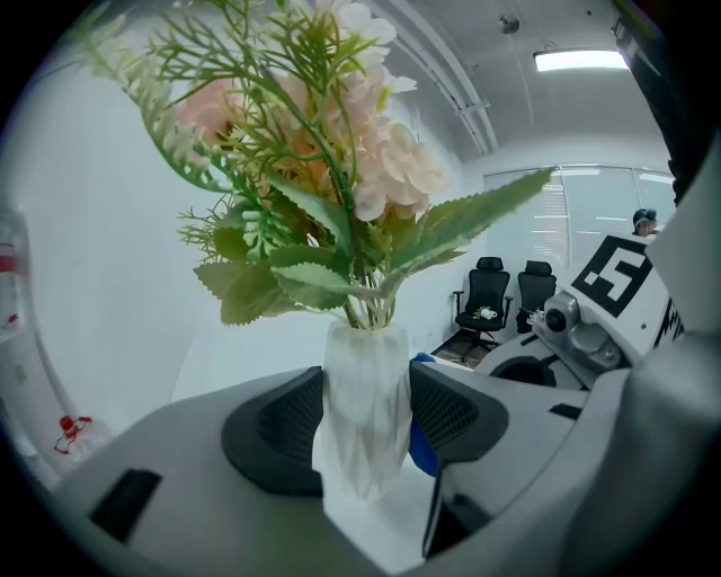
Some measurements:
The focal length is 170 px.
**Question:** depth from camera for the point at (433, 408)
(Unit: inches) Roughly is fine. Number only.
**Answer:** 3

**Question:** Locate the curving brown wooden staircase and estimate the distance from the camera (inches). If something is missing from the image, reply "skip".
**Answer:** skip

